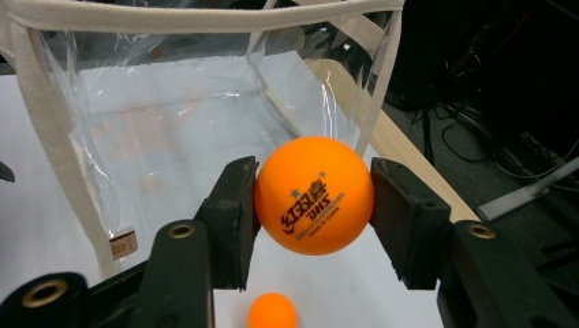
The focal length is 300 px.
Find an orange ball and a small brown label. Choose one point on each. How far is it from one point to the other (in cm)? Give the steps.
Orange ball: at (272, 310), depth ≈ 22.6 cm
Small brown label: at (123, 242), depth ≈ 21.6 cm
Offset in the image plane ≈ 12.2 cm
Depth offset = 22.6 - 21.6 = 1.0 cm
Distance = √(offset in the image plane² + depth offset²) = √(12.2² + 1.0²) = 12.2 cm
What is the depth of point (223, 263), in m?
0.075
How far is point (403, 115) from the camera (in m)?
1.584
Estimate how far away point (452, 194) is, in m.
0.425
